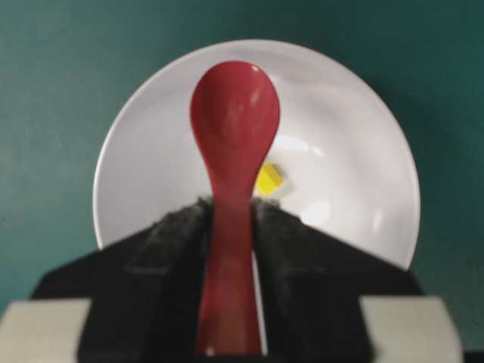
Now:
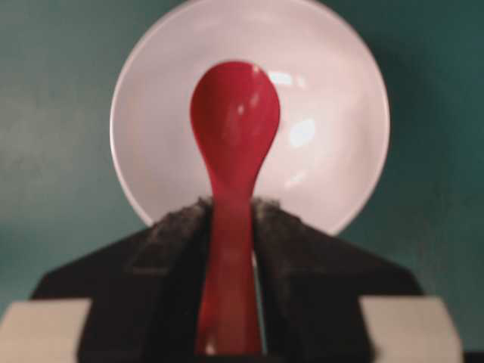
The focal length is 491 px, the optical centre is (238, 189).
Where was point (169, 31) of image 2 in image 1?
[160, 92]
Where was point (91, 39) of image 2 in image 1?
[76, 87]
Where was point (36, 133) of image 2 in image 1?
[18, 193]
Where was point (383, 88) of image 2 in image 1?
[409, 166]
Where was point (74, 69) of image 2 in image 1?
[58, 120]
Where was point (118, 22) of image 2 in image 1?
[105, 67]
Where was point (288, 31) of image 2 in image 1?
[297, 87]
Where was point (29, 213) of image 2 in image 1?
[11, 283]
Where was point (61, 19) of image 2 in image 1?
[42, 63]
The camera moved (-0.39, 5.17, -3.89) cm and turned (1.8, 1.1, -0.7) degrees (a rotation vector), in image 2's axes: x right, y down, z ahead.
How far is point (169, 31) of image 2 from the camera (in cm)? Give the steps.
Same point in image 1: (160, 92)
Lens distortion: small
Without the rotation = (160, 92) rotated by (-1.8, -1.1, 0.7) degrees = (152, 107)
Parallax in y = 107 - 31 = 76 px
Pixels from centre = 107 - 189 = -82 px
Depth = (focal length * move down - pixels from centre * move ahead) / parallax = (491 * 5.17 - (-82) * (-3.89)) / 76 = (2538.47 - 318.98) / 76 = 2219.49 / 76 = 29.2 cm
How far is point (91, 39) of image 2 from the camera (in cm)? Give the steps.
Same point in image 1: (76, 87)
Lens distortion: small
Without the rotation = (76, 87) rotated by (-1.8, -1.1, 0.7) degrees = (68, 100)
Parallax in y = 100 - 39 = 61 px
Pixels from centre = 100 - 189 = -89 px
Depth = (focal length * move down - pixels from centre * move ahead) / parallax = (491 * 5.17 - (-89) * (-3.89)) / 61 = (2538.47 - 346.21) / 61 = 2192.26 / 61 = 35.9 cm
